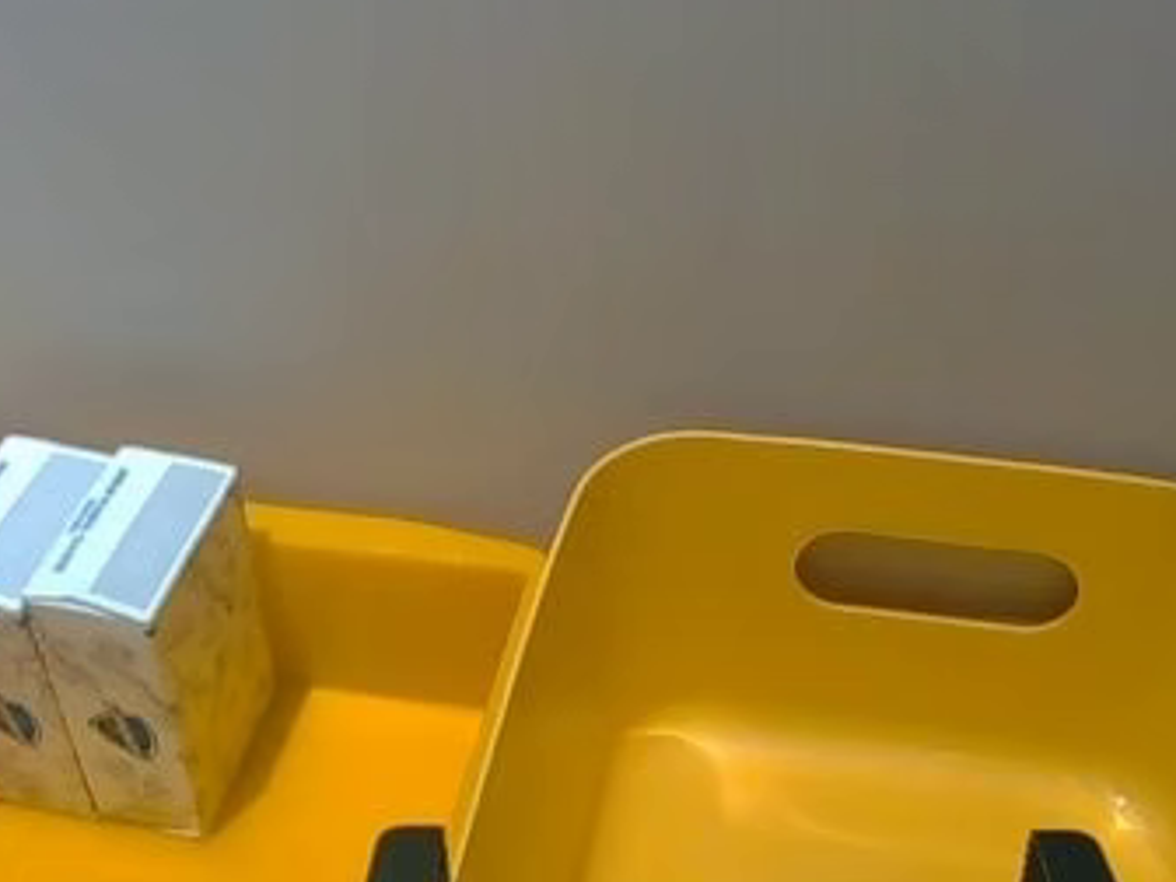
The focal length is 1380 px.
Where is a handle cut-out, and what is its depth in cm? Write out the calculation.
Position in the image: (845, 568)
Edge pixels: (795, 564), (1077, 595)
Apparent size = sqrt((1077 - 795)^2 + (595 - 564)^2) = 284 px
Actual size ≈ 8.2 cm
Depth = focal length * actual size / apparent size = 1380 * 8.2 / 284 = 39.8 cm
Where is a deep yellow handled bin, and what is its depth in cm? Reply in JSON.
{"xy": [813, 673], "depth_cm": 42.7}
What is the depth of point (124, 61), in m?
0.331
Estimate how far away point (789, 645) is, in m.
0.421
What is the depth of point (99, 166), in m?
0.354
